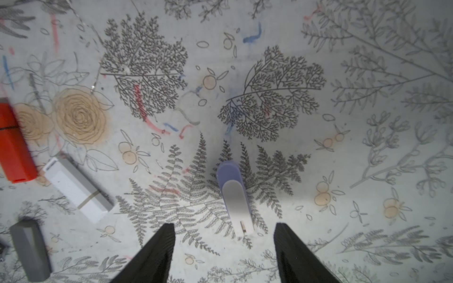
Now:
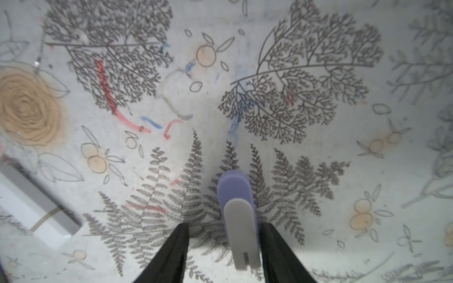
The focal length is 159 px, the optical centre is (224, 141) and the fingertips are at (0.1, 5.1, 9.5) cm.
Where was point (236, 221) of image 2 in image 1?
[232, 197]
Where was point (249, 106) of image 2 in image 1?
[238, 116]
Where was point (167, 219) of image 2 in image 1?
[179, 199]
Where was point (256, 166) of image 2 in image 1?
[245, 158]
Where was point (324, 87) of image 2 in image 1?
[289, 103]
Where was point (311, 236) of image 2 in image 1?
[286, 211]
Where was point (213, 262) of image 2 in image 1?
[214, 234]
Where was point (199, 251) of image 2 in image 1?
[203, 225]
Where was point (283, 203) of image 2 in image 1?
[265, 185]
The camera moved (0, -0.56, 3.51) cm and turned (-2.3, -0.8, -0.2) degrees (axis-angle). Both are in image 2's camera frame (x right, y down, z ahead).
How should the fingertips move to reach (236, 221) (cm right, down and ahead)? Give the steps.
Match in image 1: (232, 197)
Lens distortion: small
Corrected for the turn = (232, 197) rotated by (2.3, 0.8, 0.2) degrees = (234, 190)
Shift in y = 190 - 221 = -31 px
Pixels from centre = 190 - 141 = 49 px
Depth = (focal length * move down - pixels from centre * move ahead) / shift = (159 * (-0.56) - 49 * 3.51) / (-31) = (-89.04 - 171.99) / (-31) = -261.03 / (-31) = 8.4 cm
Right of the camera: about 0.7 cm
Down from the camera: about 4.0 cm
Offset = (right, down, depth) - fingertips = (0.7, 4.0, 8.4) - (0.1, 5.1, 9.5) = (0.6, -1.1, -1.1) cm
Would closing now pinch that exact spot? maybe
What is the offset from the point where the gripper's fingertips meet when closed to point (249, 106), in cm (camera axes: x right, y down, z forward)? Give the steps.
Match in image 1: (238, 116)
Lens distortion: small
Corrected for the turn = (238, 116) rotated by (2.3, 0.8, 0.2) degrees = (240, 109)
Shift in x = 240 - 249 = -9 px, too small to triangulate
Depth by eye: about 7.9 cm
Right of the camera: about 1.2 cm
Down from the camera: about -1.6 cm
Offset = (right, down, depth) - fingertips = (1.2, -1.6, 7.9) - (0.1, 5.1, 9.5) = (1.1, -6.7, -1.6) cm
Would closing now pinch that exact spot? no
